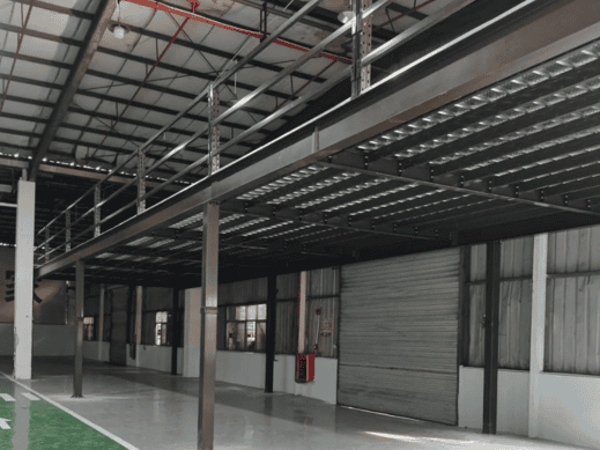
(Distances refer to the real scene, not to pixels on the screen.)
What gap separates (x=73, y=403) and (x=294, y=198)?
10.6 meters

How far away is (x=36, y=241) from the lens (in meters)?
43.2

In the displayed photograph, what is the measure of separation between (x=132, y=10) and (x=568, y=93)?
1285 cm

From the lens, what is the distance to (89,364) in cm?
3616

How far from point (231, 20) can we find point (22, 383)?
1507 centimetres

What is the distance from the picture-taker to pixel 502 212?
1159 cm

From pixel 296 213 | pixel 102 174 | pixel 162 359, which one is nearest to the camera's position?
pixel 296 213

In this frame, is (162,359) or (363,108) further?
(162,359)

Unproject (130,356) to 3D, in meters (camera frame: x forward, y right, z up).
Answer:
(36.36, -9.85, -7.64)

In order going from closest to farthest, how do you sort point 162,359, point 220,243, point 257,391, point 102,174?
point 220,243
point 257,391
point 102,174
point 162,359

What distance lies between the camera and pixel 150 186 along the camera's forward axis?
2795 centimetres

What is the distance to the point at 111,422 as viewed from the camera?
13.9 m

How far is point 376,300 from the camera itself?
17.5 metres

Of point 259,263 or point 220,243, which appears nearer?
point 220,243

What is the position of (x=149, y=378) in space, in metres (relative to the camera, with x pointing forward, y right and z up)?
(26.87, -6.43, -6.58)

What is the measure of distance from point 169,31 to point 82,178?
12640 mm

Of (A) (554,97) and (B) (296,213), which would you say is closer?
(A) (554,97)

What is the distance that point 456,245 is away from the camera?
13476 millimetres

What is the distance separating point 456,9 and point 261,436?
9.60 metres

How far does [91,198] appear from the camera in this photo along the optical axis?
31471 mm

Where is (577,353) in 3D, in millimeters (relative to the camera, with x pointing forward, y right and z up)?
(12292, 5403, -2499)

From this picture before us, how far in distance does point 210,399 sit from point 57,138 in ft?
57.0

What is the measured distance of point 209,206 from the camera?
10580mm
